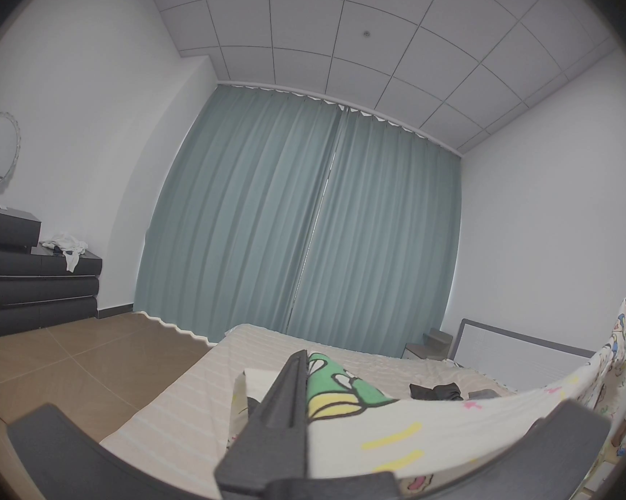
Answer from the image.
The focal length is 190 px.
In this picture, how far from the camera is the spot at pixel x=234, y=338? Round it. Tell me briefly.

I'd estimate 1.1 m.

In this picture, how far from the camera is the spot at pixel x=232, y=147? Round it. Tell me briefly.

I'd estimate 1.7 m.

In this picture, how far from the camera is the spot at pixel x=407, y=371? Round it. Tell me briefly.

I'd estimate 1.1 m.

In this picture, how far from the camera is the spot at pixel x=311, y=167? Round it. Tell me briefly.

I'd estimate 1.8 m.

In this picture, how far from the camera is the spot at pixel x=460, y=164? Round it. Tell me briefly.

I'd estimate 2.0 m.

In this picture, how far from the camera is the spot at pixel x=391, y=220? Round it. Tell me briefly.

I'd estimate 1.8 m.

